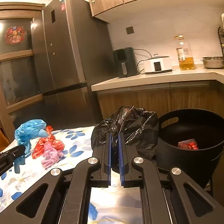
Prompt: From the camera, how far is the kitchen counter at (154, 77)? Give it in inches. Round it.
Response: The kitchen counter at (154, 77) sits about 30 inches away.

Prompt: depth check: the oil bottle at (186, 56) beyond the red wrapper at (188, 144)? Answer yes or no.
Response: Yes

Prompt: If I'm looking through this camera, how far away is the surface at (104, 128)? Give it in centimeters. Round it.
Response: It's roughly 14 centimeters from the lens.

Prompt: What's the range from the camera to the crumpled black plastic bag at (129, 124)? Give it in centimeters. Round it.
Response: It's about 14 centimeters away.

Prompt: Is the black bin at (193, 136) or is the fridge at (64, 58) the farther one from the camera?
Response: The fridge is the farther one.

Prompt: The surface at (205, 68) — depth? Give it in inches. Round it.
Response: I'd say 34 inches.

